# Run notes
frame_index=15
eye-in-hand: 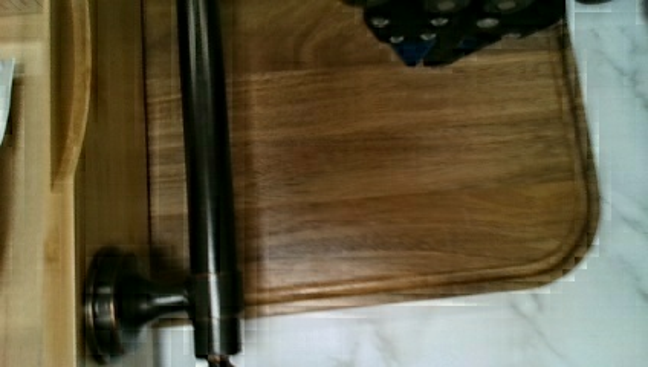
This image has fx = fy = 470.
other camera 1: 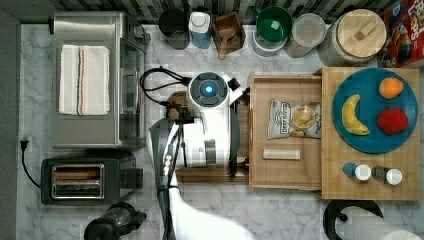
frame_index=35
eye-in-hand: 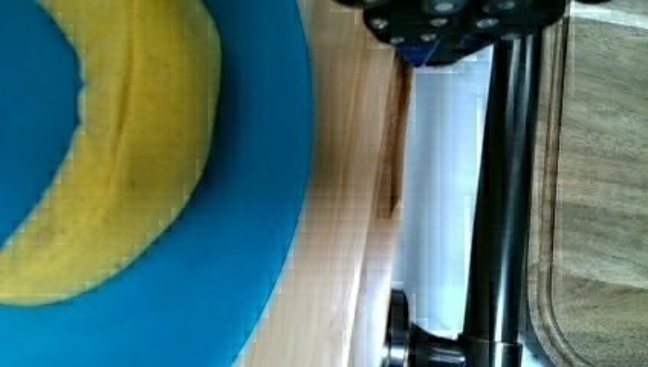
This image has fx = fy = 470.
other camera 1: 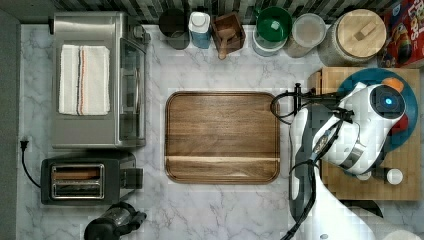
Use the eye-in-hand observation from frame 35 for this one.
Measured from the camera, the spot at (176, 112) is 126mm away.
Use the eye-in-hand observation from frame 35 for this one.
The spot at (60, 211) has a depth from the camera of 121mm.
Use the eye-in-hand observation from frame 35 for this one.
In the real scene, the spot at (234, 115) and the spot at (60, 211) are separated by 55mm, point to point.
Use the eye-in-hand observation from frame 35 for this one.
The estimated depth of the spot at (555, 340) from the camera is 247mm.
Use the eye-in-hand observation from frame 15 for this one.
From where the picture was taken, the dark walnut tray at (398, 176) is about 294mm away.
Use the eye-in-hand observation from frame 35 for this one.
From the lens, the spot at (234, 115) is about 147mm away.
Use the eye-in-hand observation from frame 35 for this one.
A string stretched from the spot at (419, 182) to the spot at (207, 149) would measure 155mm.
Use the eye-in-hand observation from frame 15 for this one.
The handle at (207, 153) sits 223mm from the camera.
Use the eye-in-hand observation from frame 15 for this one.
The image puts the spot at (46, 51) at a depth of 200mm.
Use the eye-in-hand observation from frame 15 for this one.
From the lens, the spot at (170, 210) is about 284mm away.
